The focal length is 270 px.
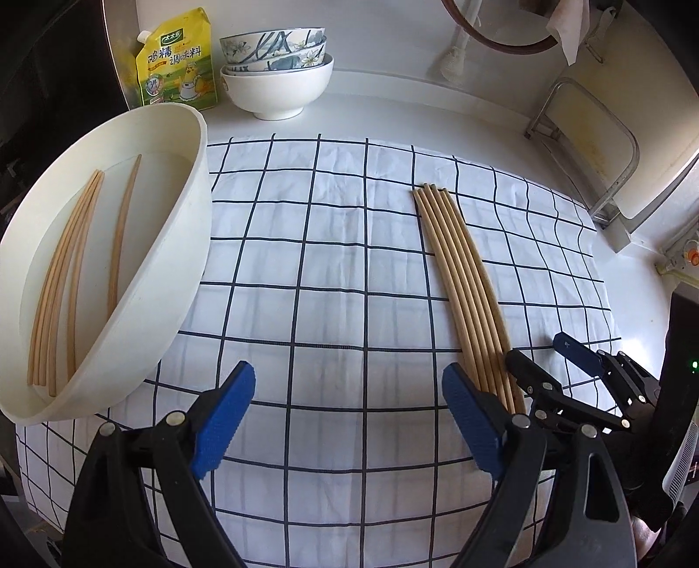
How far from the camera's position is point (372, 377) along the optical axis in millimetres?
161

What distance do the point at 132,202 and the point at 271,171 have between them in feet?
0.449

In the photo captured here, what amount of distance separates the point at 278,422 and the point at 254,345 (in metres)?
0.051

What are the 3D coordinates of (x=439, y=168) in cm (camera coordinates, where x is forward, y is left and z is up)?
(23.6, -9.0, 12.4)

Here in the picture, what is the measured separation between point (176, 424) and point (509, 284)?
0.803 ft

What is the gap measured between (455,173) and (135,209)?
0.304 m

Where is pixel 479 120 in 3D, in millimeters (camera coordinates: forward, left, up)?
(349, -224, 297)

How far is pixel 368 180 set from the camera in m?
0.231

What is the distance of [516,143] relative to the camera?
1.110 ft

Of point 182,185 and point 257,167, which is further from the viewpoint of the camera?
point 257,167

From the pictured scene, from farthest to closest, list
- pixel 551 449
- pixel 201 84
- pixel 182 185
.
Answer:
1. pixel 201 84
2. pixel 182 185
3. pixel 551 449

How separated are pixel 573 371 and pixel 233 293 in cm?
29.8

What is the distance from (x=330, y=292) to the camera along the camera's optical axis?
0.596ft

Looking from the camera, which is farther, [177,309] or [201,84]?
[201,84]

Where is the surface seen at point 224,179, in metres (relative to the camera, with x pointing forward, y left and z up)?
(0.217, 0.117, 0.107)

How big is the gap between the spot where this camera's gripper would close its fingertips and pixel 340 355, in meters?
0.035

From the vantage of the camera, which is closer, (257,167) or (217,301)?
(217,301)

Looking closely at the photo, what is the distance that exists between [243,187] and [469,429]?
24.1 centimetres

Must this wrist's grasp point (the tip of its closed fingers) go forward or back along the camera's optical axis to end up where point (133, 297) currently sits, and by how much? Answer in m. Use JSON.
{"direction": "back", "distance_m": 0.046}

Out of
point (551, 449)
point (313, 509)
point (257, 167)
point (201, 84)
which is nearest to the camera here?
point (551, 449)

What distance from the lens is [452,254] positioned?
20.4cm

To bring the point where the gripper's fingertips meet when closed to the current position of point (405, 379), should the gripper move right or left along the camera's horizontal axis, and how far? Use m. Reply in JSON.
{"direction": "right", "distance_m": 0.036}

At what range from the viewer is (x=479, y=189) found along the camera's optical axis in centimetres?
24.1

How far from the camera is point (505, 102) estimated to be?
31.9cm

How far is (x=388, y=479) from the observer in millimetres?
134

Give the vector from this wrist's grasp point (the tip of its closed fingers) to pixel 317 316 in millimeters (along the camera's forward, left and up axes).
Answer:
(43, 20, 20)

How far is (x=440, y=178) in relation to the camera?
238 millimetres
